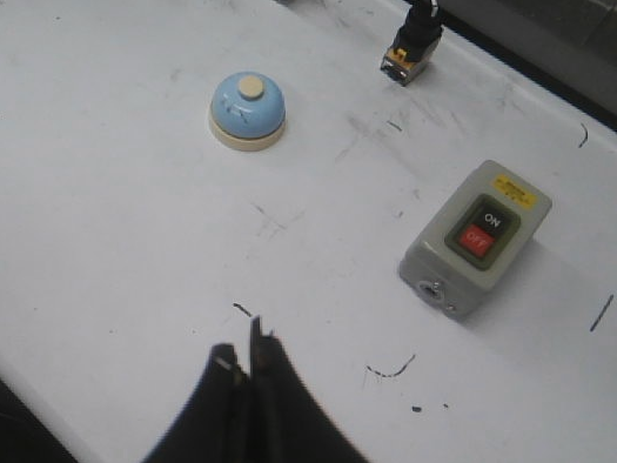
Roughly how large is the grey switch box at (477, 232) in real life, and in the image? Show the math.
Real span ≈ 10.7 cm
Edges: (426, 301), (519, 177)
Span in the image = √((519 - 426)² + (301 - 177)²) = 155 px
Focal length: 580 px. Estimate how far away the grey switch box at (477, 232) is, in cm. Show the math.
Distance from the camera = focal length × real span / span in the image = 580 × 10.7 / 155 = 40.0 cm
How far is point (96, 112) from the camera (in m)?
0.467
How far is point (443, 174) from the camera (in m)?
0.465
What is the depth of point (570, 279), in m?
0.429
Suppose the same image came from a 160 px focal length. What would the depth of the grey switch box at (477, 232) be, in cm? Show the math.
Distance from the camera = focal length × real span / span in the image = 160 × 10.7 / 155 = 11.0 cm
